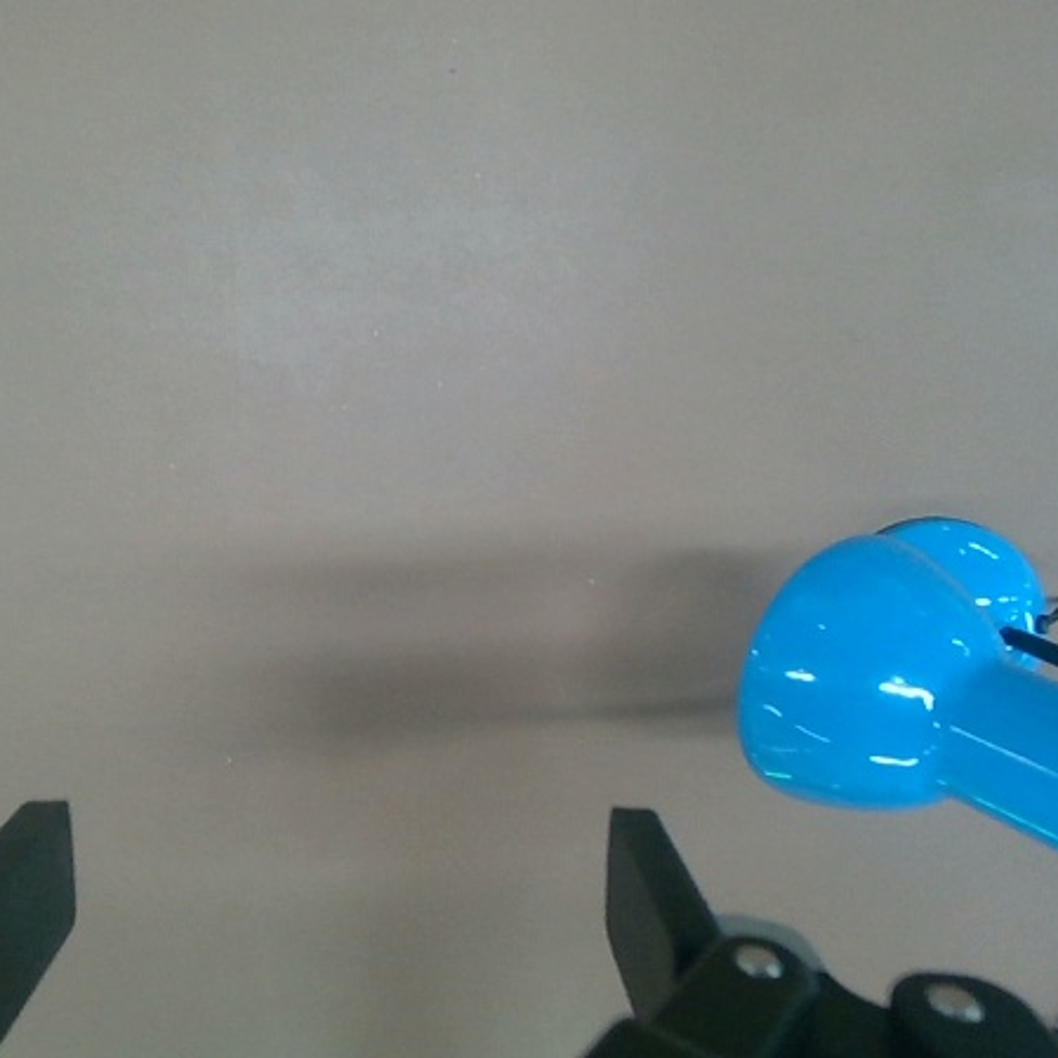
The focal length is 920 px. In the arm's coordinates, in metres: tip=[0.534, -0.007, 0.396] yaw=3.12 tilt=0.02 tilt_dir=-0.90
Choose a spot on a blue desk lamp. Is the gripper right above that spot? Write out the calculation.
Blue desk lamp: at (894, 686)
Spot straight below the gripper: (397, 529)
Offset right in the image: about 0.189 m
Offset up in the image: about -0.031 m
Image right, in the arm's axes = (cos(yaw), sin(yaw)) = (cos(3.12), sin(3.12)) = (-1.000, 0.022)
Image up, in the arm's axes = (-sin(yaw), cos(yaw)) = (-0.022, -1.000)
Move = offset right * image right + offset up * image up = 0.189 * (-1.000, 0.022) + (-0.031) * (-0.022, -1.000) = (-0.188, 0.035) m
Goal = tip + move = (0.534, -0.007) + (-0.188, 0.035) = (0.346, 0.028) m
Length of the move = sqrt((-0.188)^2 + 0.035^2) = 0.191 m
Lined up (within 0.02 m)? 0.191 >= 0.02, so no
